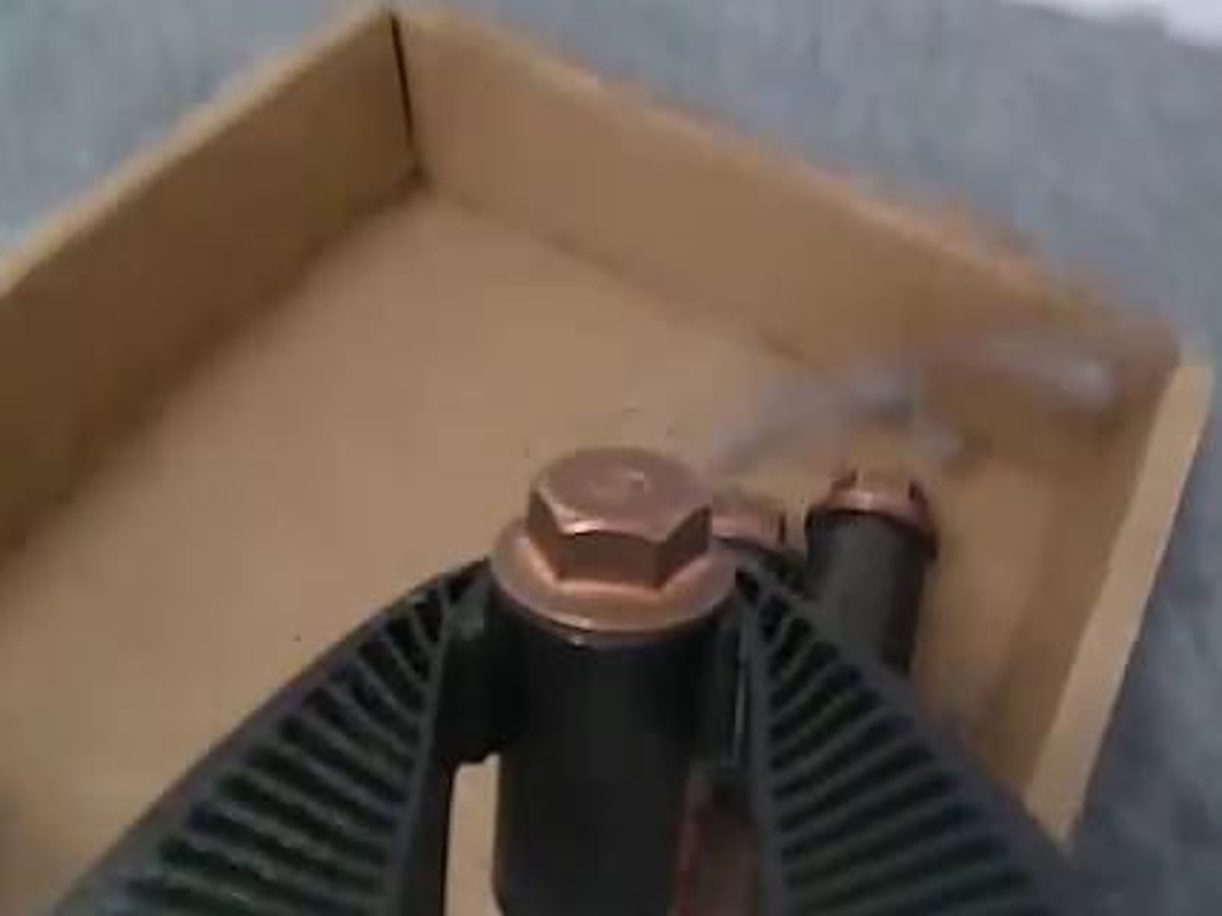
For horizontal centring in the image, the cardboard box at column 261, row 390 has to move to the right.
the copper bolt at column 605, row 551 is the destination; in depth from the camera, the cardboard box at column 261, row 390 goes closer
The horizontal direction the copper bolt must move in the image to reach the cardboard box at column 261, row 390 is left.
